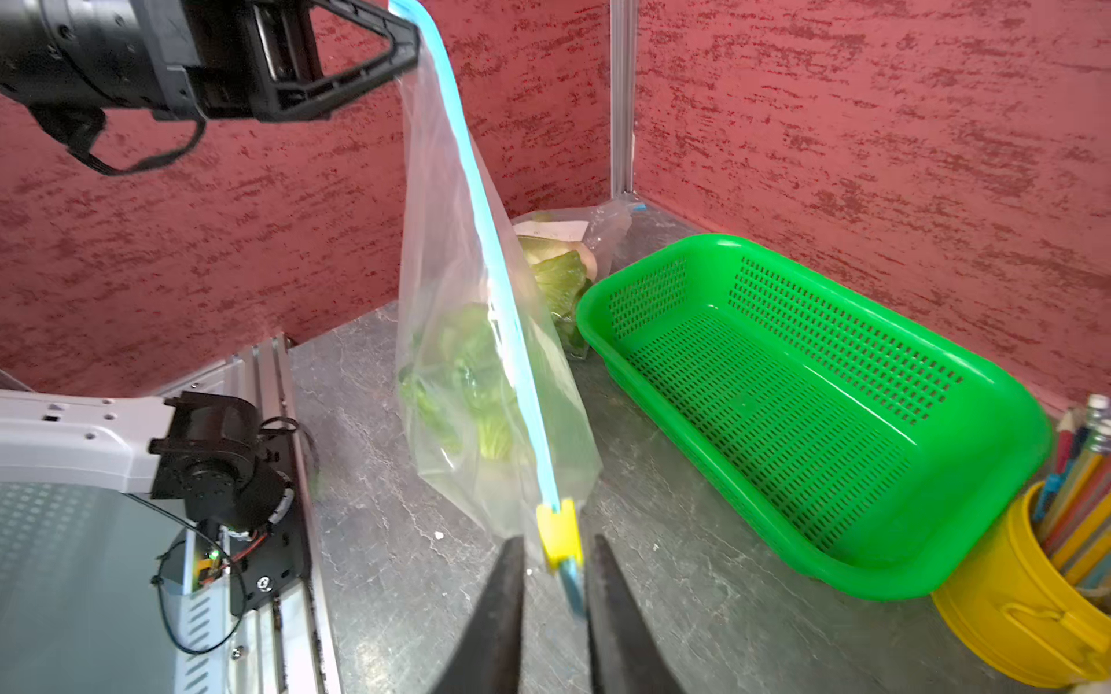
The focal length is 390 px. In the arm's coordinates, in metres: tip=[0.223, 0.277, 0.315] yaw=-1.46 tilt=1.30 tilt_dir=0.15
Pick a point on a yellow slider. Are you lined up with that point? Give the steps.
Yellow slider: pixel (558, 528)
Going straight down, the gripper lands at: (550, 561)
Gap right in the picture: about 0.003 m
Gap up in the picture: about 0.005 m
Picture right, in the arm's axes = (cos(yaw), sin(yaw)) = (cos(-1.46), sin(-1.46)) = (0.111, -0.994)
Picture up, in the arm's axes = (-sin(yaw), cos(yaw)) = (0.994, 0.111)
Move = gap right * picture right + gap up * picture up = 0.003 * (0.111, -0.994) + 0.005 * (0.994, 0.111) = (0.005, -0.002) m
New position = tip + move = (0.223, 0.277) + (0.005, -0.002) = (0.228, 0.275) m
Distance to move = sqrt(0.005^2 + (-0.002)^2) = 0.005 m
Lined up (within 0.02 m)? 0.005 < 0.02, so yes
